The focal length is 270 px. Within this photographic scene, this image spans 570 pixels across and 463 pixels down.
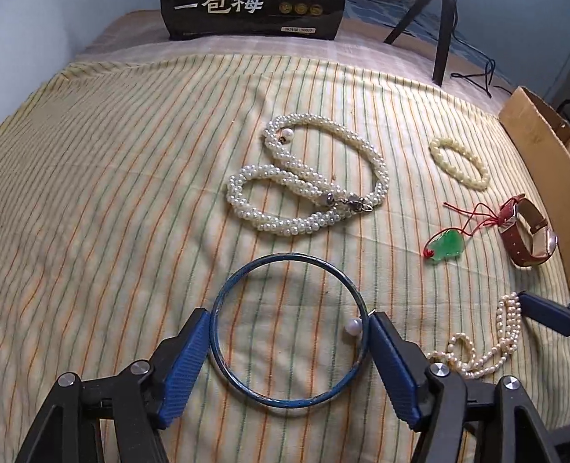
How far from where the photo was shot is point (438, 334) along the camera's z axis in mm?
120

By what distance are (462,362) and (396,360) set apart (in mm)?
71

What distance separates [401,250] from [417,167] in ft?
0.247

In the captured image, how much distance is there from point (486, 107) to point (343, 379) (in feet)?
1.326

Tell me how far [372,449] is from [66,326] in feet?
0.542

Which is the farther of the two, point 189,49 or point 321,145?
point 189,49

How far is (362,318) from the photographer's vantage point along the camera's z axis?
0.386ft

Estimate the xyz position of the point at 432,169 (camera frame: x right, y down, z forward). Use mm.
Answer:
(111, -48, 180)

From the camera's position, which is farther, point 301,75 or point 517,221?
point 301,75

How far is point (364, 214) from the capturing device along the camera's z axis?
0.504ft

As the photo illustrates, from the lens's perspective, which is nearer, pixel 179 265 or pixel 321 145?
pixel 179 265

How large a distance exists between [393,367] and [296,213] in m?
0.094

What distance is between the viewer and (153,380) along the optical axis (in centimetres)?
6.7

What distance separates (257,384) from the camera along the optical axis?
0.104 metres

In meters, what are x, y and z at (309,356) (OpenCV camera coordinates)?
(0.011, 0.056, 0.112)

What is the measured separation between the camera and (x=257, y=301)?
122 mm

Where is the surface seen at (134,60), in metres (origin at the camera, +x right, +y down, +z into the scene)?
(-0.179, -0.207, 0.239)

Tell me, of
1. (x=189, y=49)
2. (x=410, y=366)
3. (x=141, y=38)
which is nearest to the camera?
(x=410, y=366)

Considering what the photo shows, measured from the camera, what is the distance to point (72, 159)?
0.152m

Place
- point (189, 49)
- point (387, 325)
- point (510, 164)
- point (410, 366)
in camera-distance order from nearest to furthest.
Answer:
point (410, 366) → point (387, 325) → point (510, 164) → point (189, 49)

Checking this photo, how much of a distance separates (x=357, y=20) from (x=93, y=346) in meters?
0.691

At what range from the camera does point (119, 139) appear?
164 millimetres

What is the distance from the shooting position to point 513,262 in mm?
147
